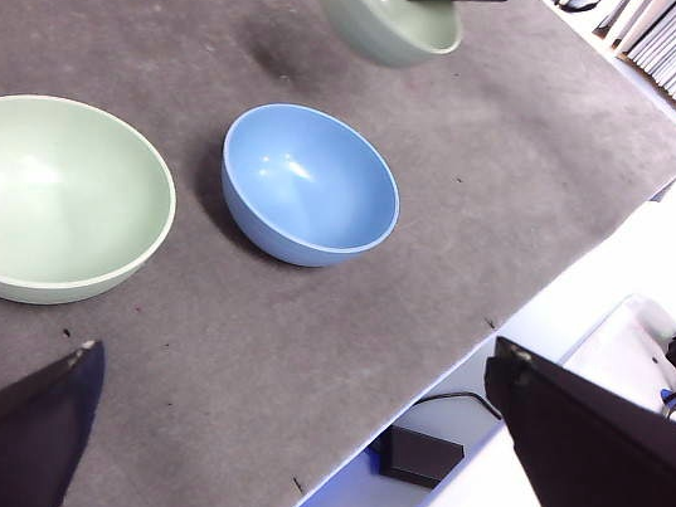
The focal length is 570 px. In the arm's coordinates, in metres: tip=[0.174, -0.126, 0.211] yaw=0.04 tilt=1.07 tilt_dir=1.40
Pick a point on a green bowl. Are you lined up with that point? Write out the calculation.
Green bowl: pixel (39, 199)
Where the gripper would land, going straight down: below the picture
Offset right in the picture: about -0.103 m
Offset up in the picture: about 0.194 m
Picture right, in the arm's axes = (cos(yaw), sin(yaw)) = (cos(0.04), sin(0.04)) = (0.999, 0.040)
Picture up, in the arm's axes = (-sin(yaw), cos(yaw)) = (-0.040, 0.999)
Move = offset right * picture right + offset up * picture up = -0.103 * (0.999, 0.040) + 0.194 * (-0.040, 0.999) = (-0.111, 0.190) m
Target = tip + move = (0.174, -0.126) + (-0.111, 0.190) = (0.063, 0.064) m
Length of the move = sqrt((-0.111)^2 + 0.190^2) = 0.220 m
Lined up (within 0.02 m)? 0.220 >= 0.02, so no
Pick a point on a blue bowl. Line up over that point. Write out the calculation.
Blue bowl: pixel (311, 186)
Where the gripper would land, going straight down: below the picture
Offset right in the picture: about 0.088 m
Offset up in the picture: about 0.272 m
Picture right, in the arm's axes = (cos(yaw), sin(yaw)) = (cos(0.04), sin(0.04)) = (0.999, 0.040)
Picture up, in the arm's axes = (-sin(yaw), cos(yaw)) = (-0.040, 0.999)
Move = offset right * picture right + offset up * picture up = 0.088 * (0.999, 0.040) + 0.272 * (-0.040, 0.999) = (0.077, 0.275) m
Target = tip + move = (0.174, -0.126) + (0.077, 0.275) = (0.251, 0.149) m
Length of the move = sqrt(0.077^2 + 0.275^2) = 0.286 m
Lined up before moving (within 0.02 m)? 0.286 >= 0.02, so no
